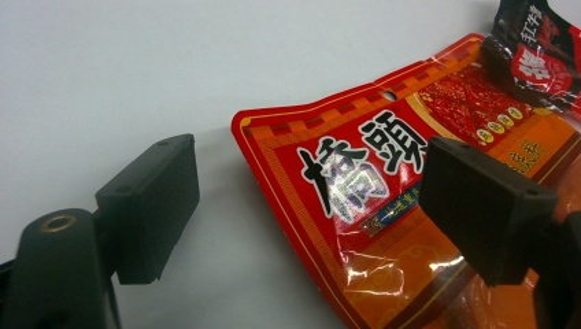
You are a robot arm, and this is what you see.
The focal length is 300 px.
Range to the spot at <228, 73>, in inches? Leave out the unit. 5.4
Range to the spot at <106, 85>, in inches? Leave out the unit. 4.7
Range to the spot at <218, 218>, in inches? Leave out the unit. 4.0
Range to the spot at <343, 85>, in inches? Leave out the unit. 5.9
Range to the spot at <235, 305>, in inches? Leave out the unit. 3.5
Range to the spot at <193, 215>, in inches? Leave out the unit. 4.0
